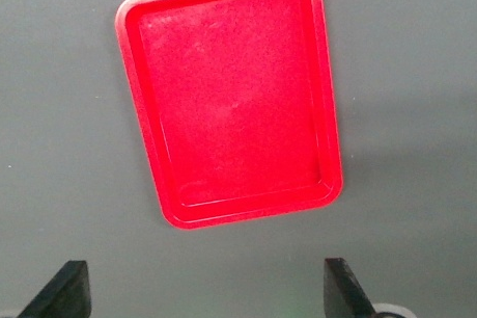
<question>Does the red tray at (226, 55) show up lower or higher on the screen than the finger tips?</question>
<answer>higher</answer>
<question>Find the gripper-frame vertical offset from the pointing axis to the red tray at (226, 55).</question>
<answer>up by 5.3 in</answer>
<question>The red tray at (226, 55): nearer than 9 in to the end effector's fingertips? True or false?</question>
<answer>false</answer>
